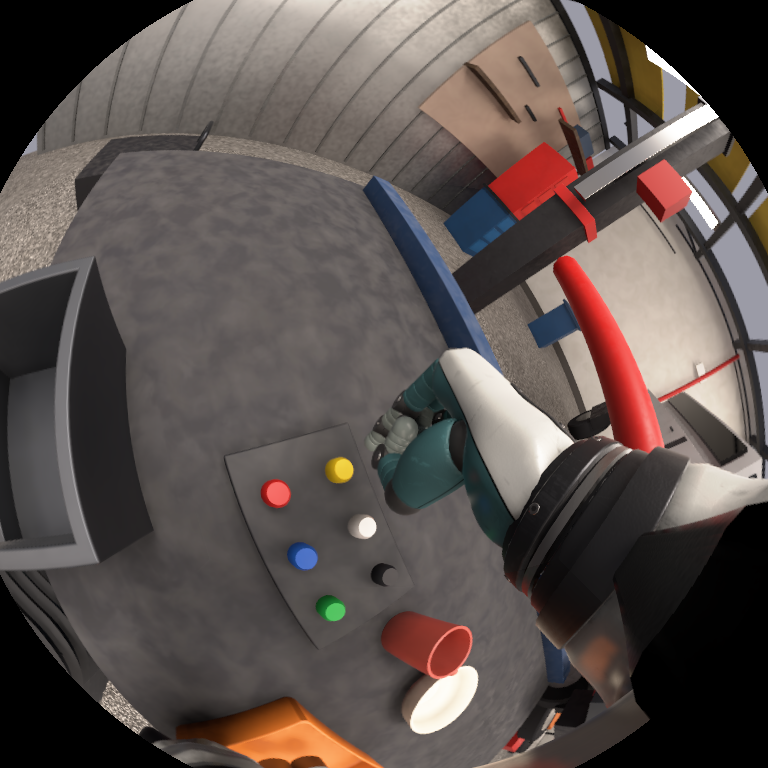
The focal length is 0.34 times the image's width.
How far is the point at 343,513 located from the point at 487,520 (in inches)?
7.98

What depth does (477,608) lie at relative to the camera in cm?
29.3

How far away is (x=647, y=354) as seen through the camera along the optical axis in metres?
3.448

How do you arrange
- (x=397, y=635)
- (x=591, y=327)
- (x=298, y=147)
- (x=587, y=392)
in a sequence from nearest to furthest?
(x=397, y=635), (x=591, y=327), (x=298, y=147), (x=587, y=392)

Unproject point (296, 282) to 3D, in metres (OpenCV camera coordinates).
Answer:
(-0.125, -0.145, 0.336)

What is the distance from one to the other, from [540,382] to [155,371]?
13.707 feet

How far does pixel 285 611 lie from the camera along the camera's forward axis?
0.557ft

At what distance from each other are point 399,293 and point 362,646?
55.8 centimetres

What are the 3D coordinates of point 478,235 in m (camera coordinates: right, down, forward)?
(1.460, -2.295, 3.355)

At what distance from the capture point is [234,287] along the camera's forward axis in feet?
0.897

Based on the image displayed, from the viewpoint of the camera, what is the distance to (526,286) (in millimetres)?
5397

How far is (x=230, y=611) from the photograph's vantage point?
14.1cm

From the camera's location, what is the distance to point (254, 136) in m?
1.742

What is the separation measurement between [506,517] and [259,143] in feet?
12.030

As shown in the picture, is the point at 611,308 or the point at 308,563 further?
the point at 611,308

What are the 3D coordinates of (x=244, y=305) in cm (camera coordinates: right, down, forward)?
(-17.1, -9.6, 27.5)

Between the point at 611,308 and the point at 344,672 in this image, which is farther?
the point at 611,308

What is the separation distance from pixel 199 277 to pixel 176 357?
115 millimetres

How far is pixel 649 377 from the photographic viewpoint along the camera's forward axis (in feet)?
11.369

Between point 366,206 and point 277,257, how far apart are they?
0.376 m

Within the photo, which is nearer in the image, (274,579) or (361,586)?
(274,579)

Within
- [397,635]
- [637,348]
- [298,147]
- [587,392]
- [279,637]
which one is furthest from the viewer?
[587,392]

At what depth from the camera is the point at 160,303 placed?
0.206m
